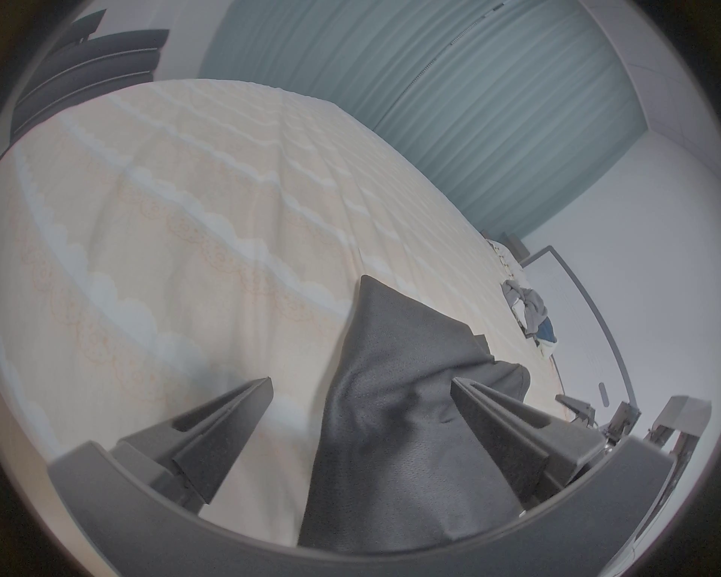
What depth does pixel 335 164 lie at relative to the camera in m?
0.272

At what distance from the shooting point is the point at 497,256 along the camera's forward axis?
129.0 cm

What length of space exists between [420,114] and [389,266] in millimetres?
1503

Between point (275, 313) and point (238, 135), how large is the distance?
0.213m

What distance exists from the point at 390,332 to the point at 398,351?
0.014m

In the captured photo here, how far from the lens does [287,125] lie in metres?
0.256

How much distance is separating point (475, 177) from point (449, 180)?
0.225 meters

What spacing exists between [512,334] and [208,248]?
0.625 metres

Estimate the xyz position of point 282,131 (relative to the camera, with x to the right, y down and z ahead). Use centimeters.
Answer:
(-11.4, -23.3, 22.8)

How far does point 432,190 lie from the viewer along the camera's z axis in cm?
87.7

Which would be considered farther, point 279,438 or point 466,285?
point 466,285

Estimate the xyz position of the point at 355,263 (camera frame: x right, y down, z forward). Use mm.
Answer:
(-3, -23, 172)

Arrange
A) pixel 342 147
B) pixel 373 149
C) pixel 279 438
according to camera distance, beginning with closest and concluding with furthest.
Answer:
pixel 279 438
pixel 342 147
pixel 373 149

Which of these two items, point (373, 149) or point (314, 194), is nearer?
point (314, 194)

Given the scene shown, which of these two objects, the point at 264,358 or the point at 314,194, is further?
the point at 314,194

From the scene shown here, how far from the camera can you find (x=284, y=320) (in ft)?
0.340

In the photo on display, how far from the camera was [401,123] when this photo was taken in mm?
1105

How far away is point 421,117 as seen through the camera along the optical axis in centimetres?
105.0

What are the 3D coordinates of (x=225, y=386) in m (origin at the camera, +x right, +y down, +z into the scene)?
(-0.058, 0.043, 0.069)

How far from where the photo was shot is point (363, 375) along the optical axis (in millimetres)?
106

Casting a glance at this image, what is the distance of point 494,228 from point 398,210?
1.796 m

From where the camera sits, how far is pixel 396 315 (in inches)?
5.78

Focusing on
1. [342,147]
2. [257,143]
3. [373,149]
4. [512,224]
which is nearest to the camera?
[257,143]
